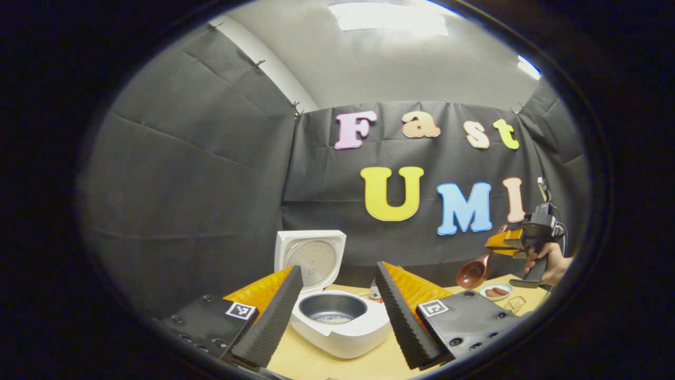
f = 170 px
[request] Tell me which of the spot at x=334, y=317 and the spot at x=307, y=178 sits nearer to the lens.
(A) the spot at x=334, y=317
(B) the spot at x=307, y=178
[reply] (A)
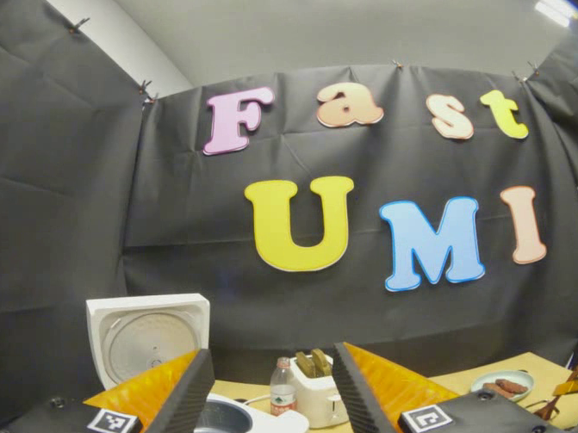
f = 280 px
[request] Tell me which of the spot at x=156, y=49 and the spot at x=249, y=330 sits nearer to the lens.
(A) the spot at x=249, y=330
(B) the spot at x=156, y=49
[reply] (A)
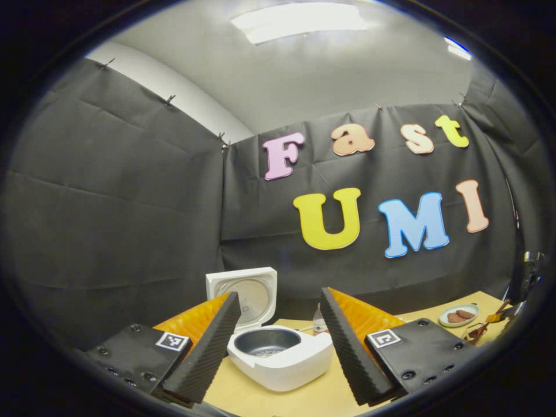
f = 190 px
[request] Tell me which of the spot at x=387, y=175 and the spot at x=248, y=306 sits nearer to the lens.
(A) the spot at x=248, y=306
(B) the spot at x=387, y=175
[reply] (A)
